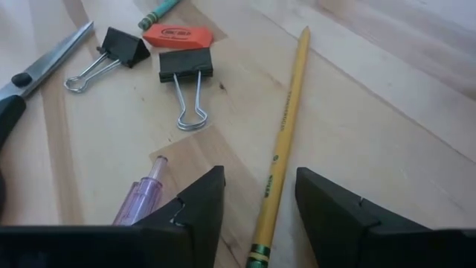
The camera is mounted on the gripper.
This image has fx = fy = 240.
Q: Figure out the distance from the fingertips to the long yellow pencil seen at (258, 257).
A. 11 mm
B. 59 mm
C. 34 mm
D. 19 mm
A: C
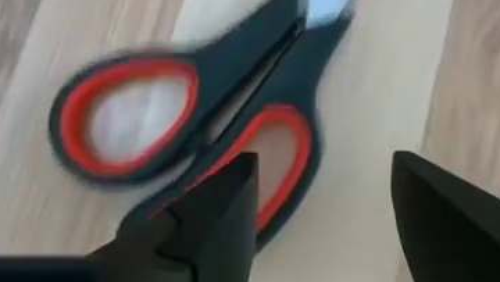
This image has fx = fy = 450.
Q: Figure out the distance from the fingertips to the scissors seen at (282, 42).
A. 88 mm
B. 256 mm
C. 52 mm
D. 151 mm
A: C
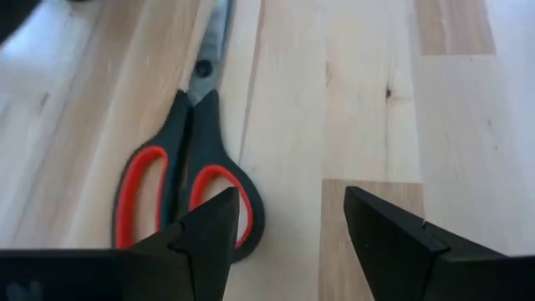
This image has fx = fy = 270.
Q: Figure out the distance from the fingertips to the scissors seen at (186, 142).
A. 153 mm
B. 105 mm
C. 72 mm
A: C
